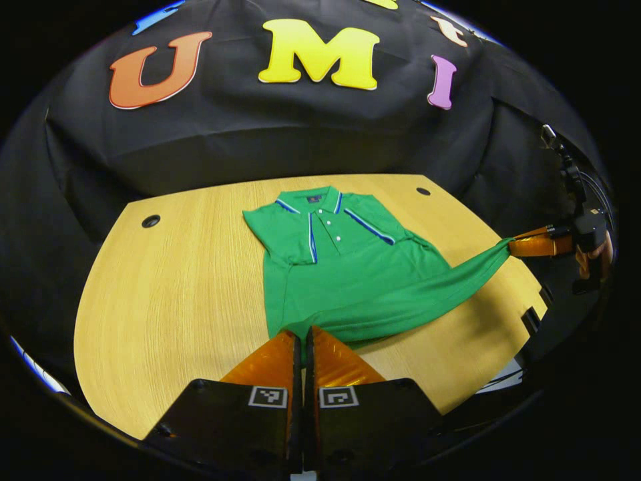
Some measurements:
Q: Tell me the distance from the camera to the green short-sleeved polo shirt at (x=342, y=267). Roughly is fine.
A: 35 cm.
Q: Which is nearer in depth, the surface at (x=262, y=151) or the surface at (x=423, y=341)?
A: The surface at (x=423, y=341).
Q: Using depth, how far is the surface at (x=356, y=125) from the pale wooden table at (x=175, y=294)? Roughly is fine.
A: 66 cm.
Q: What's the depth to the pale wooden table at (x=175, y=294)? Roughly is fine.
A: 26 cm.
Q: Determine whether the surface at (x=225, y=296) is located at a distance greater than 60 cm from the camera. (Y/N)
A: N.
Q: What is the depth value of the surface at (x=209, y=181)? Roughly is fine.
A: 55 cm.
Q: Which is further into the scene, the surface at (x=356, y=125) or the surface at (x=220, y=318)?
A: The surface at (x=356, y=125).
